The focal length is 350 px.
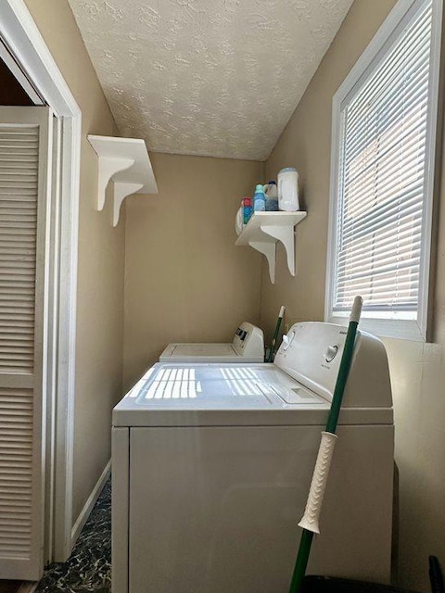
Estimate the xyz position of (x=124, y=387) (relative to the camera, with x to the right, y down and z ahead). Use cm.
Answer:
(-79, 74, 290)

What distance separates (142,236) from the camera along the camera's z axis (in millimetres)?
2911

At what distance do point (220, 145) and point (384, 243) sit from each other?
1961 millimetres

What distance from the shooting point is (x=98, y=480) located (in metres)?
2.17

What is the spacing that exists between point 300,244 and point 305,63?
2.93 ft

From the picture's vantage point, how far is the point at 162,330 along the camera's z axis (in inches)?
115

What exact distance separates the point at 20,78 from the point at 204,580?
1703mm

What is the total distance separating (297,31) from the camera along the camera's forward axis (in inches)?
60.0

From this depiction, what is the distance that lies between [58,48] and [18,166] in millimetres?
494

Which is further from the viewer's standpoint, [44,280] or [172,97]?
[172,97]

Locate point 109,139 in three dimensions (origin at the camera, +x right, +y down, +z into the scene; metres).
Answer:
(-0.58, -0.81, 1.82)

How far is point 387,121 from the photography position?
1151mm

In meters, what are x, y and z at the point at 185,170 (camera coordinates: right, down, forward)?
(-0.30, -1.04, 2.93)

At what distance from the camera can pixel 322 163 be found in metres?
1.71

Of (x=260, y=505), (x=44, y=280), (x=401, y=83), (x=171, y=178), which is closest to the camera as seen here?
(x=260, y=505)

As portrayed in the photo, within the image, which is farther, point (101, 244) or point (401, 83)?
point (101, 244)

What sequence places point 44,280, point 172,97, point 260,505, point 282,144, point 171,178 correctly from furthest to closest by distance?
point 171,178 > point 282,144 > point 172,97 > point 44,280 > point 260,505

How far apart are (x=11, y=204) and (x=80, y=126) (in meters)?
0.47

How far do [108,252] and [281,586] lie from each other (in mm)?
1946

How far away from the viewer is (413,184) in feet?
3.30

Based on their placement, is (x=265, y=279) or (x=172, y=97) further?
(x=265, y=279)

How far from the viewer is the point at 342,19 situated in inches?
57.0

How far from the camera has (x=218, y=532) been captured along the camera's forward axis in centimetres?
89
